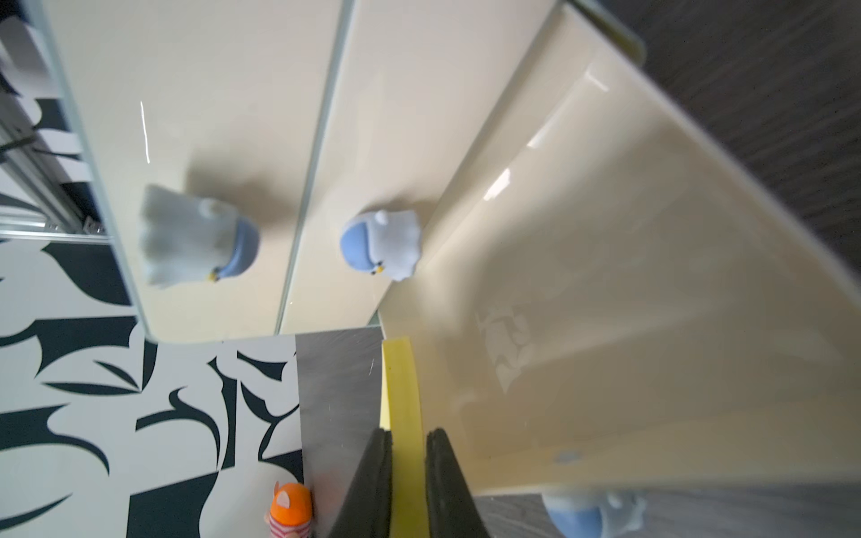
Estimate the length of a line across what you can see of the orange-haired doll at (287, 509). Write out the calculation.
Actual span ~ 7.2 cm
Opposite edges: (270, 509), (311, 509)
Span in pixels = 311 - 270 = 41 px
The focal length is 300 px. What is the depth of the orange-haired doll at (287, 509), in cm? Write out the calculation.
Depth = focal length * actual span / span in pixels = 300 * 7.2 / 41 = 52.7 cm
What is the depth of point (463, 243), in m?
0.194
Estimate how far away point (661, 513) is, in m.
0.108
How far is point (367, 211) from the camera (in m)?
0.119
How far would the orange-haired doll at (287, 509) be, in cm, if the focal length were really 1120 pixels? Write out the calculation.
Depth = focal length * actual span / span in pixels = 1120 * 7.2 / 41 = 196.7 cm
